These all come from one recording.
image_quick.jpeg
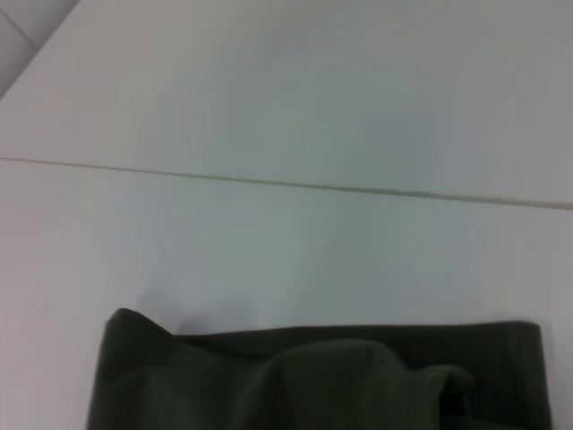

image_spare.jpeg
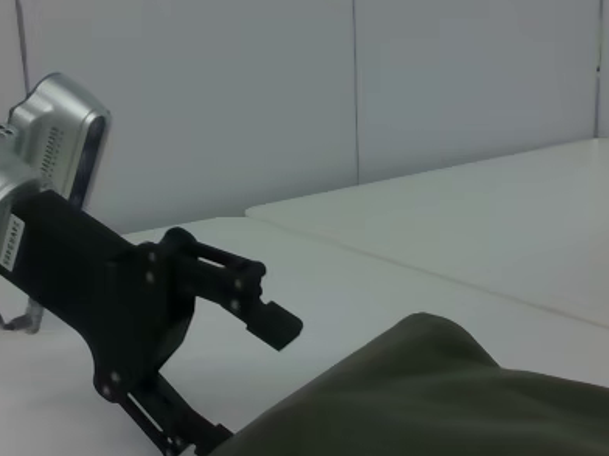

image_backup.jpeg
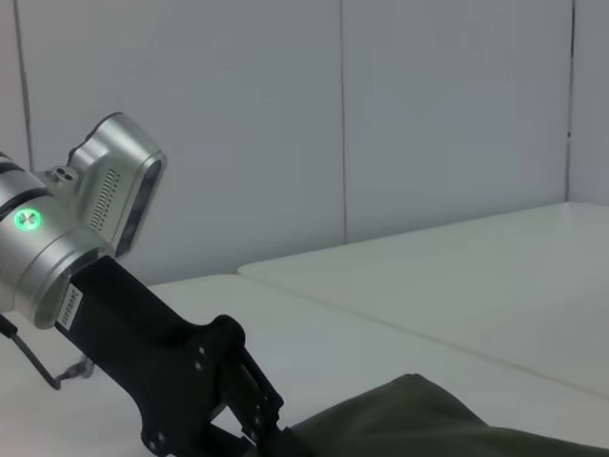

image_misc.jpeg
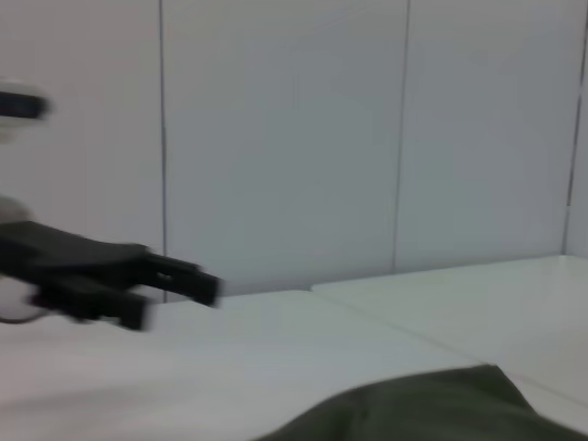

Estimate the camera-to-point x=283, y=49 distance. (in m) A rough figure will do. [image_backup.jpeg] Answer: 1.03 m.
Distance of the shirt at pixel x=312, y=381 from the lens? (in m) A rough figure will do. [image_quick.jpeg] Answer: Estimated at 0.30 m.
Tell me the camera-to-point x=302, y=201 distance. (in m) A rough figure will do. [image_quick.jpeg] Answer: 0.41 m.
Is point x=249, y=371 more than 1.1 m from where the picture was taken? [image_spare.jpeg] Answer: no
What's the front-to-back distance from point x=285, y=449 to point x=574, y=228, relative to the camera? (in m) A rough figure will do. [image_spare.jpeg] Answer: It's 0.41 m deeper.
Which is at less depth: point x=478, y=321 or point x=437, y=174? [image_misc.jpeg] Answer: Point x=478, y=321, I think.
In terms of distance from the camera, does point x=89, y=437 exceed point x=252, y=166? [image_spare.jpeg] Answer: no
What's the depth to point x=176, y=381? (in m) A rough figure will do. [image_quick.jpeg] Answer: About 0.34 m from the camera.
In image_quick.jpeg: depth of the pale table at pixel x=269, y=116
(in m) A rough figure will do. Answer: The depth is 0.48 m.
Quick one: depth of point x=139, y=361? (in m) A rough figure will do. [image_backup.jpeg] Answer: 0.45 m or so.
